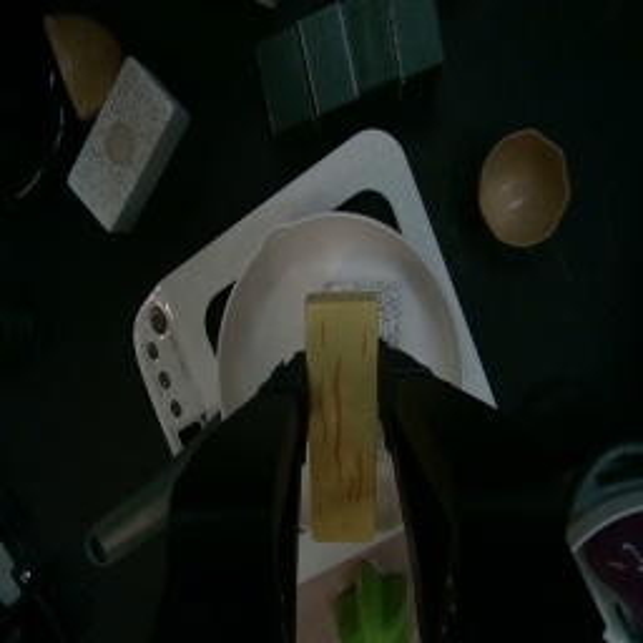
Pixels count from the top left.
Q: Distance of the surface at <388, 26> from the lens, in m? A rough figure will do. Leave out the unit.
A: 0.19
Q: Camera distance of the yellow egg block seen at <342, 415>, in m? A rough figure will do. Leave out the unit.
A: 0.13
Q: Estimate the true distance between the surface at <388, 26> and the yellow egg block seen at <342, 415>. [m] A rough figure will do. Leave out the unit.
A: 0.15
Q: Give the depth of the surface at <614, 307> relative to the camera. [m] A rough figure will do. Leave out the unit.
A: 0.22
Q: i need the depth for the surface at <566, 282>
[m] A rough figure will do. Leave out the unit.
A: 0.22
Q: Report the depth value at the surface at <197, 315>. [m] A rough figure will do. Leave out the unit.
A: 0.22
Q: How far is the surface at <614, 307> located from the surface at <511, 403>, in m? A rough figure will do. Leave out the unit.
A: 0.07
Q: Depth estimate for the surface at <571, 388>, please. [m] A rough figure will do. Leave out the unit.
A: 0.23
